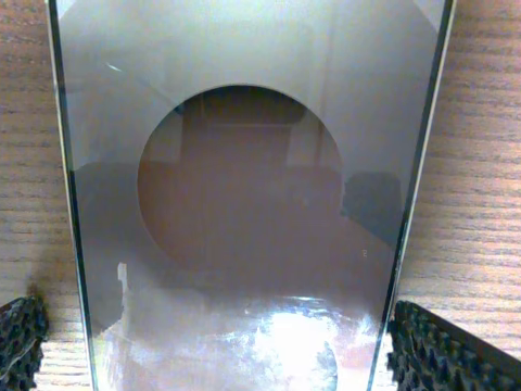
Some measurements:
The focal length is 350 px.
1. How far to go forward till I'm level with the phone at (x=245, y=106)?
0.8 cm from the fingertips.
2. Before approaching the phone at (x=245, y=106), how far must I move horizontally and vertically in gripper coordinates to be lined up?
Move 0.5 cm right and 5.5 cm up.
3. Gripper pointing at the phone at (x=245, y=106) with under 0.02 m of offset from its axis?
Nope
